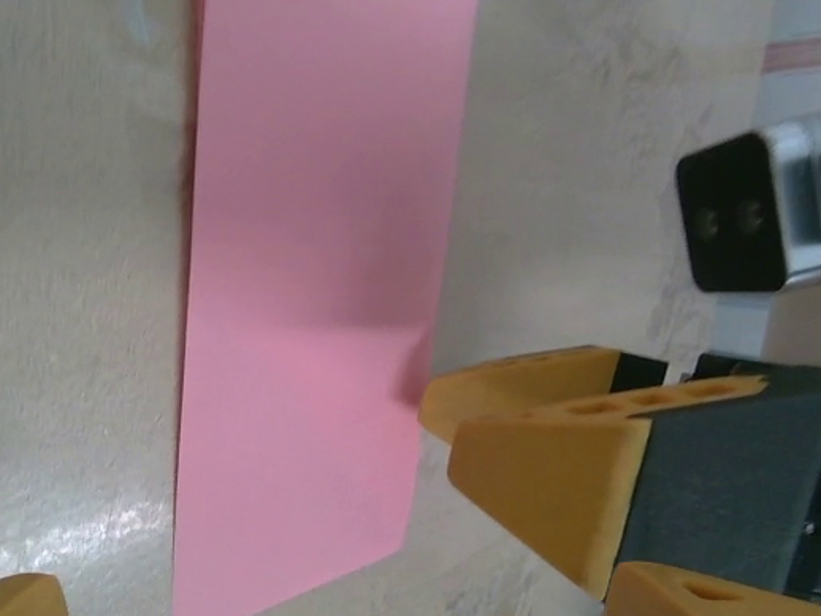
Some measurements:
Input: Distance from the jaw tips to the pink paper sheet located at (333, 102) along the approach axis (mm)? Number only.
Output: 108
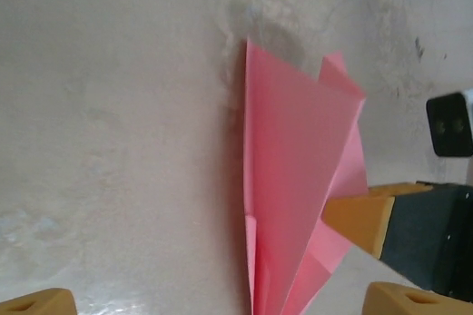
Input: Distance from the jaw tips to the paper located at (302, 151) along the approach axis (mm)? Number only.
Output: 86
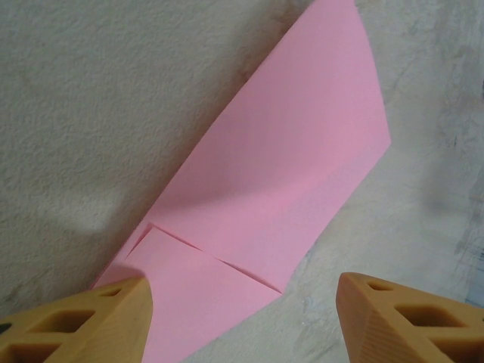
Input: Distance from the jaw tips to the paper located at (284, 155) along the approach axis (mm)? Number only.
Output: 44
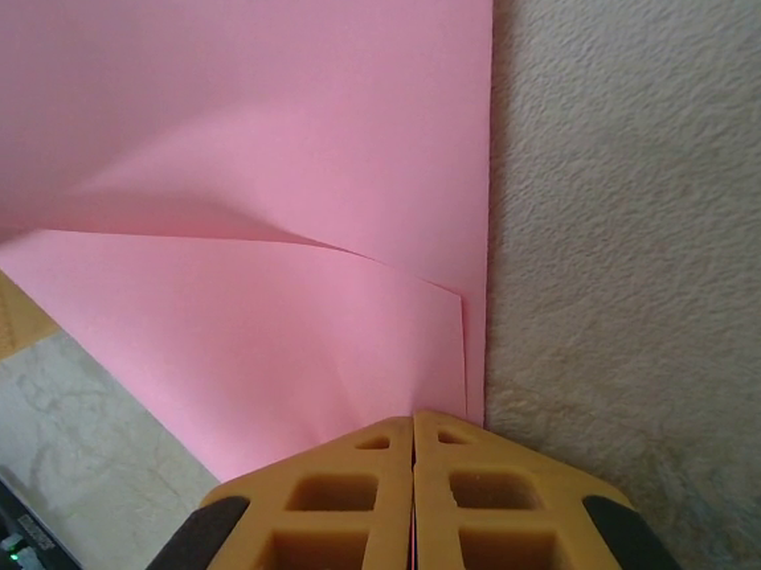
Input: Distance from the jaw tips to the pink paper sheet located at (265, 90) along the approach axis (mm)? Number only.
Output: 18
